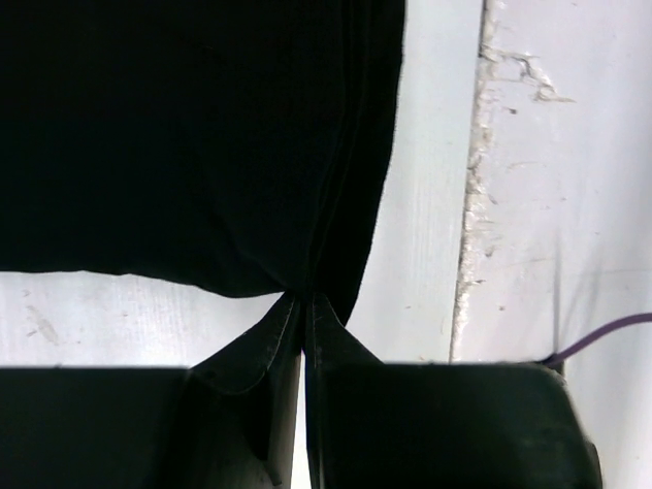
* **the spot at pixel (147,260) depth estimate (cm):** 24
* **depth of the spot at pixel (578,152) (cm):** 33
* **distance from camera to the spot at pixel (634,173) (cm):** 35
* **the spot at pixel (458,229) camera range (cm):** 31
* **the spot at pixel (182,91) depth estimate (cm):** 23
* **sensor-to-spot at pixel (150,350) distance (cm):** 26
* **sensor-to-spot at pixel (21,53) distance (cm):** 20
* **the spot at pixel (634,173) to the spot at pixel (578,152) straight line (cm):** 7
